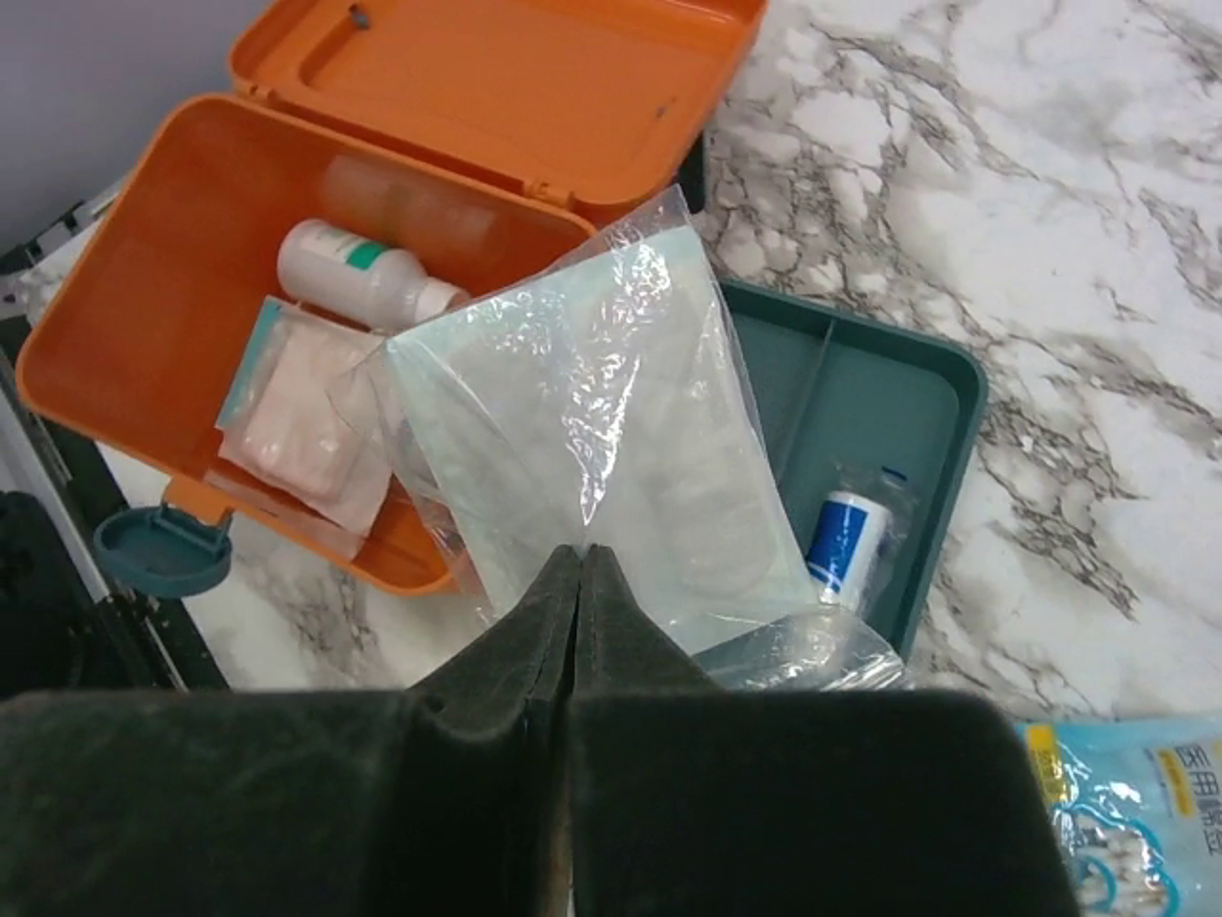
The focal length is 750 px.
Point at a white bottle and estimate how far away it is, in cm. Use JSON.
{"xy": [375, 285], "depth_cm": 38.3}
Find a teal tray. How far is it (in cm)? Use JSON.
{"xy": [863, 392], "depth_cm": 38.1}
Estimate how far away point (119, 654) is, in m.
0.405
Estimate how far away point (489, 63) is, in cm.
36.6
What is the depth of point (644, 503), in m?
0.152
